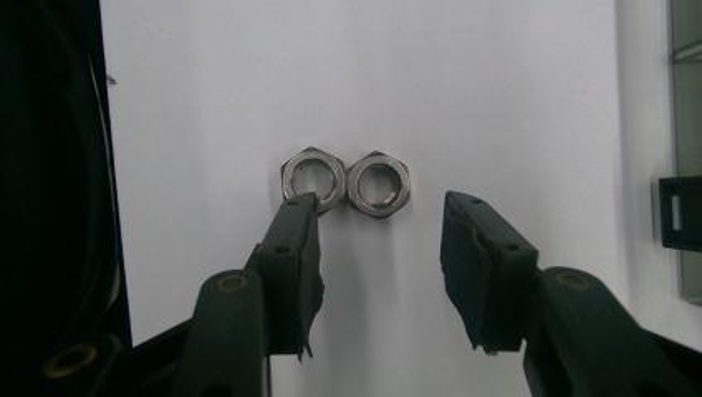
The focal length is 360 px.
- Is pixel (181,234) further back in the scene than pixel (72,182)?
- no
- Is pixel (171,192) further back in the scene than pixel (454,217)?
- yes
- Is pixel (325,71) further back in the scene than pixel (505,240)?
- yes
